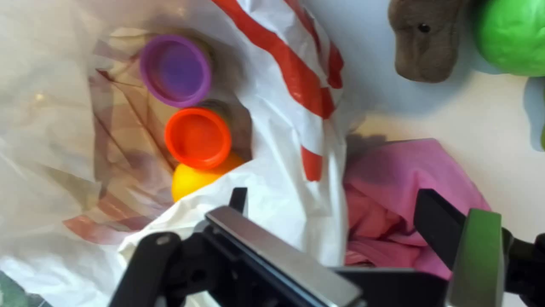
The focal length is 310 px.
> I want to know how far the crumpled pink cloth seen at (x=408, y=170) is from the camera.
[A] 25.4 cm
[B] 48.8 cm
A
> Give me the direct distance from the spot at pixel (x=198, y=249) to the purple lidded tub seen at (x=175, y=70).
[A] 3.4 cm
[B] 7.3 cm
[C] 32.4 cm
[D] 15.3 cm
D
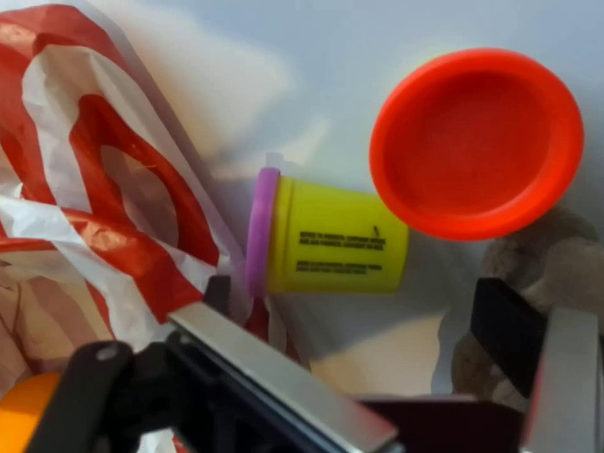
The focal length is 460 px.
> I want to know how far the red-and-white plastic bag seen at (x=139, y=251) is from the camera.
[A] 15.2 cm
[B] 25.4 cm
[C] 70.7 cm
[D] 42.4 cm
A
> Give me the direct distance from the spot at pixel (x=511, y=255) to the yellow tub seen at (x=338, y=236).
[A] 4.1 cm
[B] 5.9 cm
B
